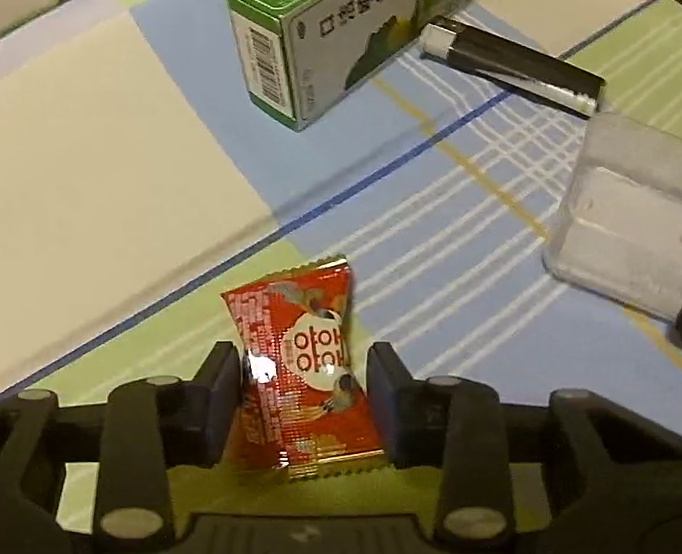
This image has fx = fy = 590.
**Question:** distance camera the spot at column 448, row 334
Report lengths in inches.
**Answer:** Roughly 7.1 in.

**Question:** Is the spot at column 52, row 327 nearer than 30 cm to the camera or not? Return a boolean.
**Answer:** True

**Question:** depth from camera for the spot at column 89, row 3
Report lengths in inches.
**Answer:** Roughly 11.4 in.

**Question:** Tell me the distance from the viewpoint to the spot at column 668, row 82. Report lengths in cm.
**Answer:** Roughly 23.2 cm.

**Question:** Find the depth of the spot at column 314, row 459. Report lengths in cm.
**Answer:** Roughly 15.2 cm.

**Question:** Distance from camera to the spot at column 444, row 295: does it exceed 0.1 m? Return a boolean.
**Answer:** True

